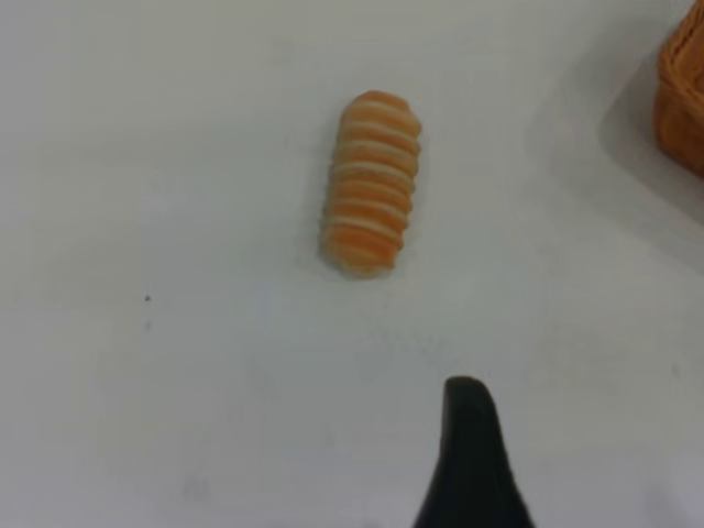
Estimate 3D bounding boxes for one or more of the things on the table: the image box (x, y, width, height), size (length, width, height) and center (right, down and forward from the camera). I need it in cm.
- brown bread roll: [321, 91, 100, 186], [14.5, 6.1, 3.8], [1.5, -5.8, 50.0] cm

